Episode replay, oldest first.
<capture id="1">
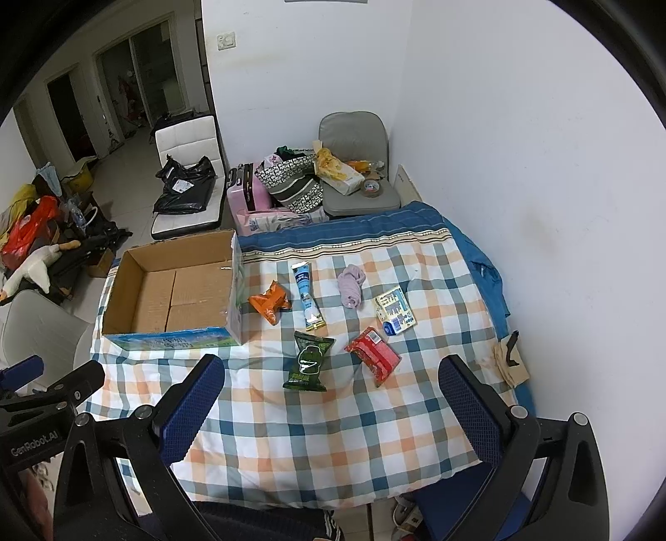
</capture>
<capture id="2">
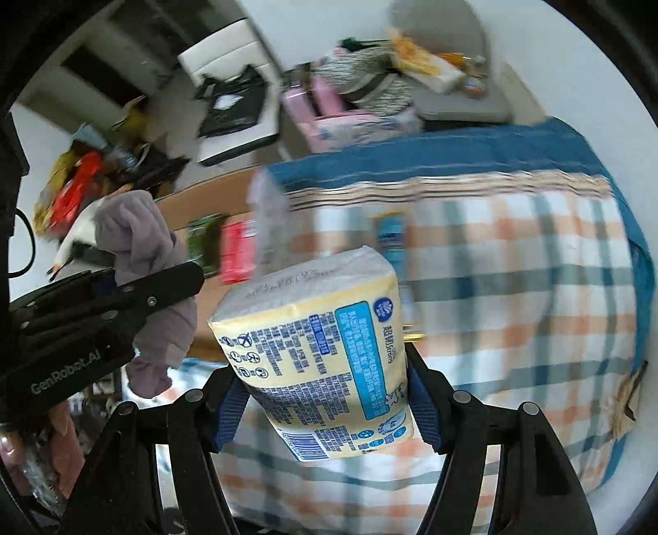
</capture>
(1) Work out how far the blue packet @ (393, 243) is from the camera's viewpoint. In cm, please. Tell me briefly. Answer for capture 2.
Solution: 32.5 cm from the camera.
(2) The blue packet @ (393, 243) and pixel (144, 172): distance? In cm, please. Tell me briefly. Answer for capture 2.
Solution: I'd say 205.7 cm.
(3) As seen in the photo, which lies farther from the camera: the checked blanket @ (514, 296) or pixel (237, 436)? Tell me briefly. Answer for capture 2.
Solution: Pixel (237, 436) sits farther back.
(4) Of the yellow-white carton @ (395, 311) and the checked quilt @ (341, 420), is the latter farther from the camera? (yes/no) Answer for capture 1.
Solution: no
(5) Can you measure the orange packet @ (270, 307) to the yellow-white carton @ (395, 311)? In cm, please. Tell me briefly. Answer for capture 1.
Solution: Just about 26.8 cm.
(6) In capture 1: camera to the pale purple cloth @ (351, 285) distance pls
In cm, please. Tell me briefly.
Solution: About 57.6 cm from the camera.
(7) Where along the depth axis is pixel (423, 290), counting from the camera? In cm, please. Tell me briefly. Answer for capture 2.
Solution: Roughly 31.5 cm.
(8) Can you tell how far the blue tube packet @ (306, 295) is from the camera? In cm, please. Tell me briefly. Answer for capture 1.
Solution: About 57.9 cm from the camera.
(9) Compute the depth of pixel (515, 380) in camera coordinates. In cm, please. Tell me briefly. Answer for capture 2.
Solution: I'd estimate 25.6 cm.
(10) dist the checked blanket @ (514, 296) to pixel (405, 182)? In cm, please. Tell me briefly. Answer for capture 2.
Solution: About 22.7 cm.
